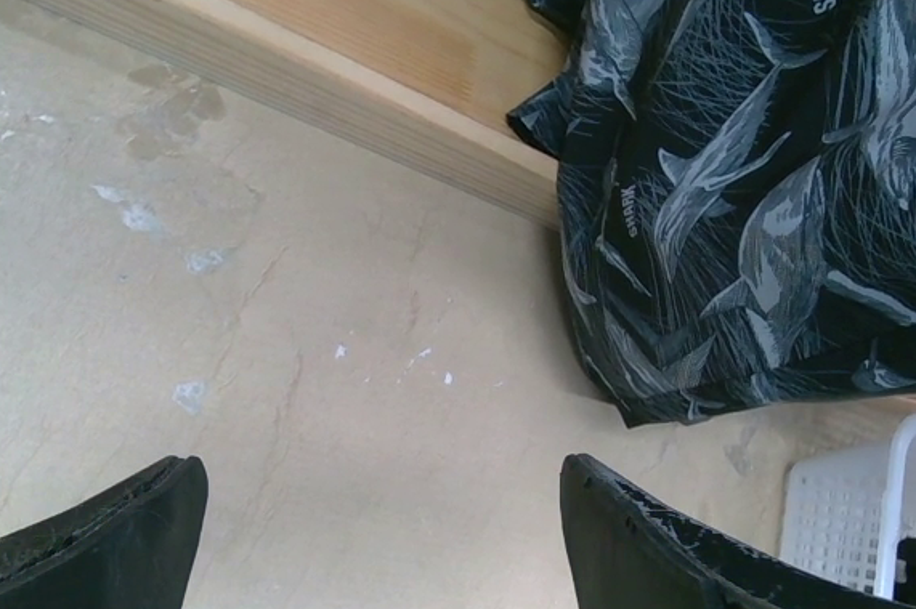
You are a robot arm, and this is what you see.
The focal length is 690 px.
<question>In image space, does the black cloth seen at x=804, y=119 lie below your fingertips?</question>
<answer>no</answer>
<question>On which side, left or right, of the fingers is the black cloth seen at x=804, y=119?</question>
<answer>right</answer>
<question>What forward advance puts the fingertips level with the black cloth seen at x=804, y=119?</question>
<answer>approximately 161 millimetres</answer>
